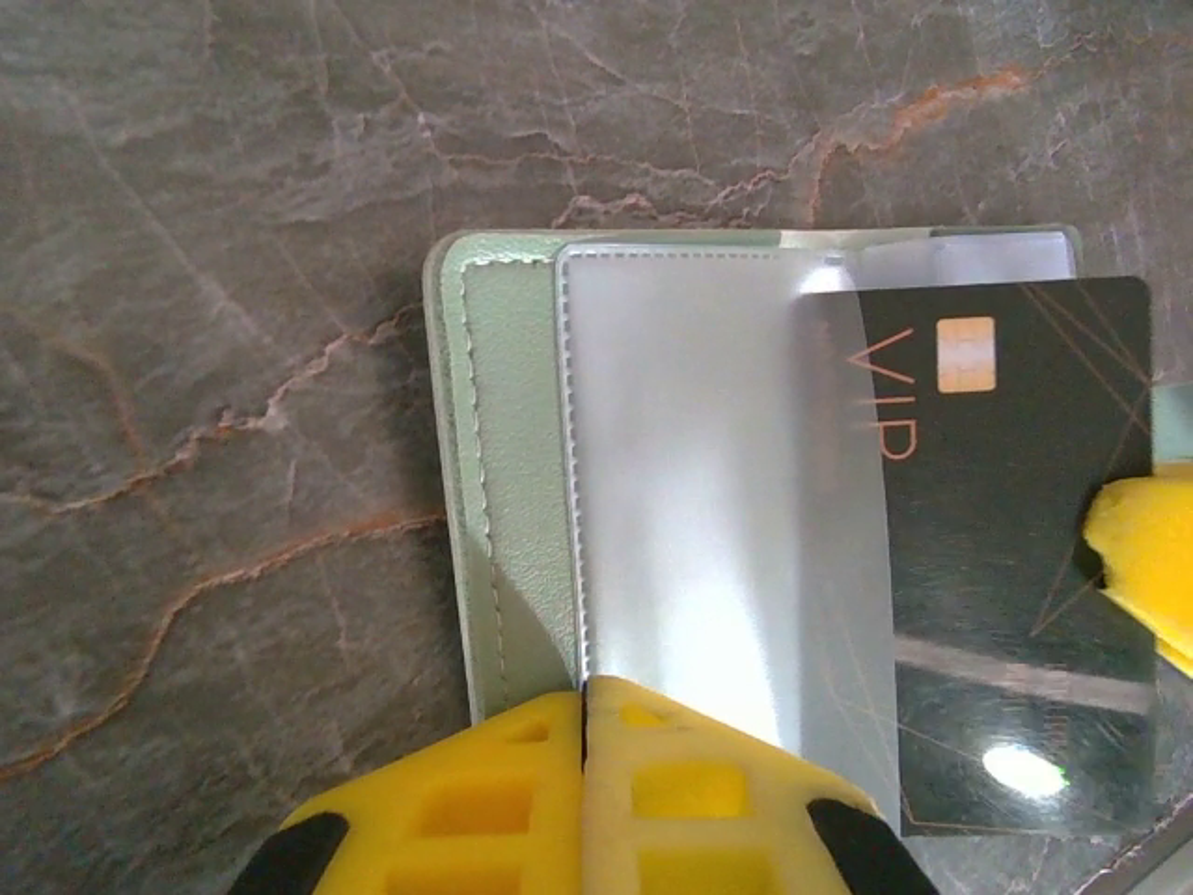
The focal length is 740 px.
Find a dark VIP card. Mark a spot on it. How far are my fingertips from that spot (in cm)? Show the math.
Where the fingertips would meet: pixel (596, 720), depth ≈ 9.4 cm
Dark VIP card: pixel (1013, 390), depth ≈ 11.1 cm
Ahead = object depth - fingertip depth = 11.1 - 9.4 = 1.7 cm
Right of the fingertips ≈ 6.4 cm
Down from the fingertips ≈ -4.4 cm
Distance = sqrt(ahead^2 + right^2 + down^2) = sqrt(1.7^2 + 6.4^2 + (-4.4)^2) = 8.0 cm
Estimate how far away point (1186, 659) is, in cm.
10.6
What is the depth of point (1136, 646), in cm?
11.2
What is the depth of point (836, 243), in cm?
11.7
